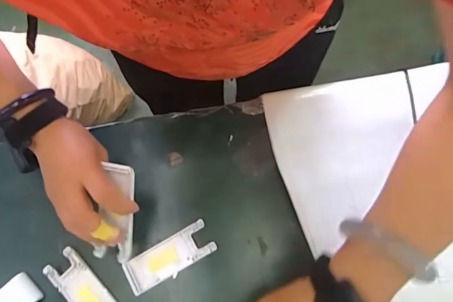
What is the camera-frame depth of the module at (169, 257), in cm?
42.0
